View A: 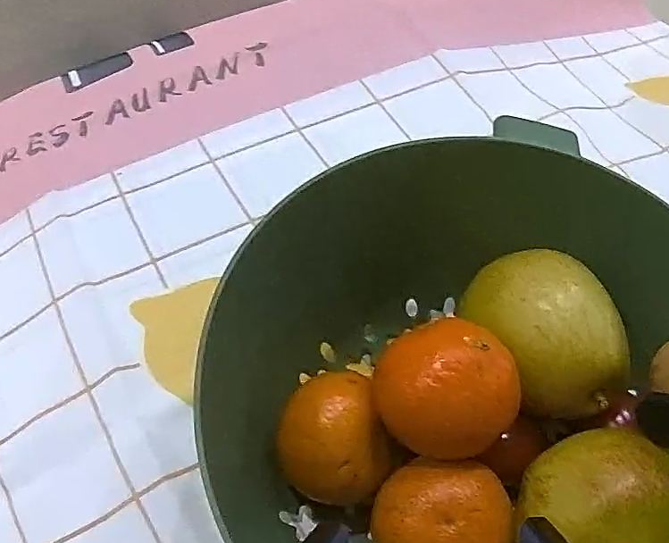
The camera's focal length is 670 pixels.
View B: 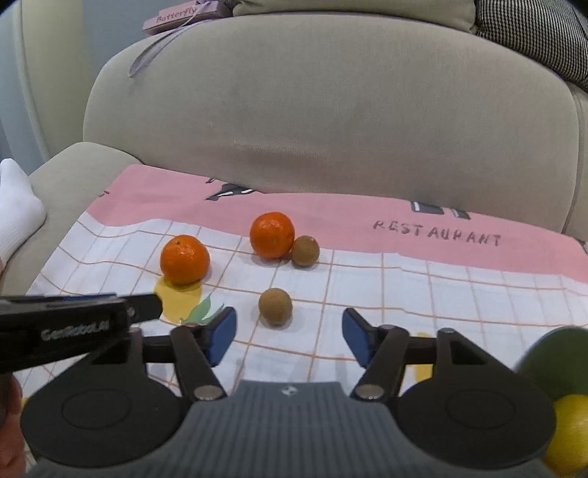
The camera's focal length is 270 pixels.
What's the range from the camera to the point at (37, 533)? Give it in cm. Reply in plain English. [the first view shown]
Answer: In camera coordinates, the point at (37, 533) has a depth of 21.8 centimetres.
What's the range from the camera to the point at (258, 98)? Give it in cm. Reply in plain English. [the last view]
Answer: The camera is separated from the point at (258, 98) by 34.7 centimetres.
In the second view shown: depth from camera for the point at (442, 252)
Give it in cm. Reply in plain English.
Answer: Judging by eye, the point at (442, 252) is 26.6 centimetres from the camera.
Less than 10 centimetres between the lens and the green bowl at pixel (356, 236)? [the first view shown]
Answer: No.
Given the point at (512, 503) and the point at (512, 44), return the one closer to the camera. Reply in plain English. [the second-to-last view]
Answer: Measured from the camera, the closer of the point at (512, 503) and the point at (512, 44) is the point at (512, 503).
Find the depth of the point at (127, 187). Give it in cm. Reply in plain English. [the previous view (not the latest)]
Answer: The camera is separated from the point at (127, 187) by 32.4 centimetres.
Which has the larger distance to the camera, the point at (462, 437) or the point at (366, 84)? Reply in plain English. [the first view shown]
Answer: Between the point at (462, 437) and the point at (366, 84), the one lying at greater depth is the point at (366, 84).
